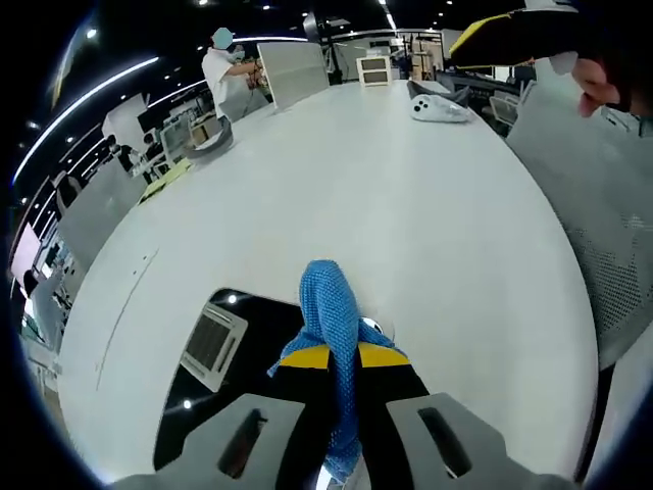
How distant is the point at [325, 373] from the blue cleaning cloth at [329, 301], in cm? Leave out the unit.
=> 4.4
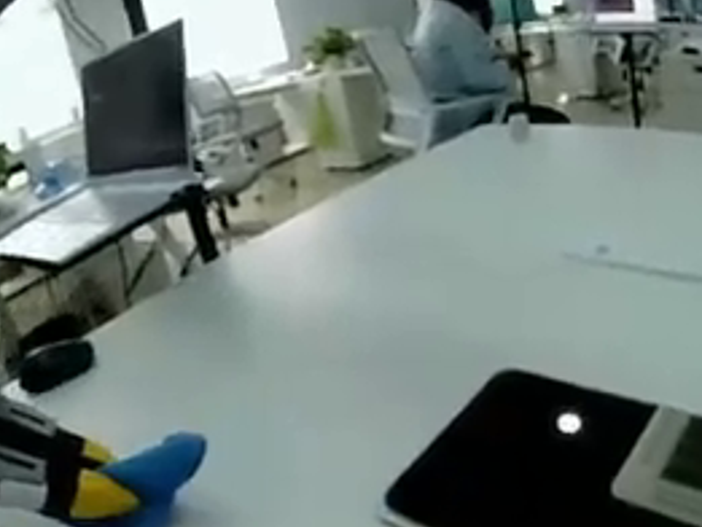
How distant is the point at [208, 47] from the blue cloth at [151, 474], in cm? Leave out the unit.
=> 530.9
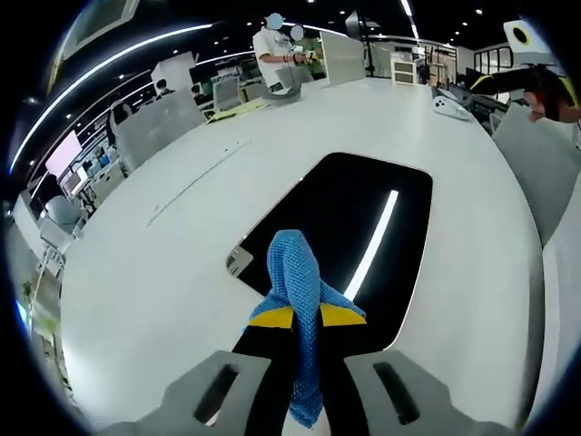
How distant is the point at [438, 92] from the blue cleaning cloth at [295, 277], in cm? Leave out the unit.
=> 80.5
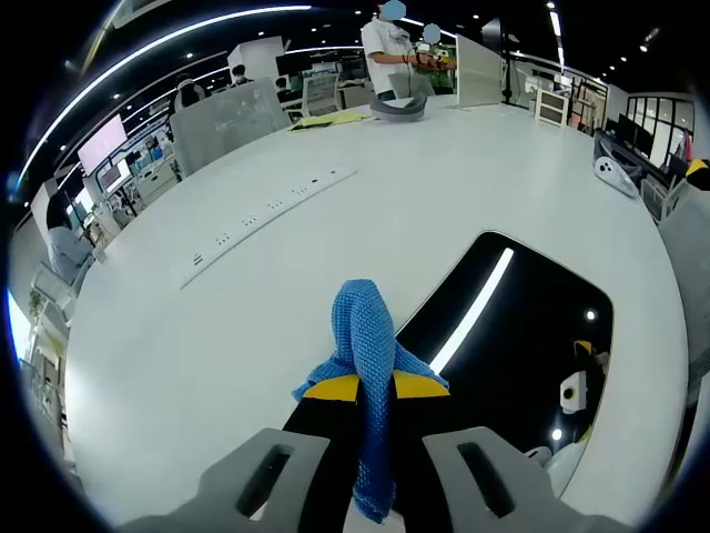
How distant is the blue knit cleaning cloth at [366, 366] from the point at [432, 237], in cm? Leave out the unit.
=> 15.0
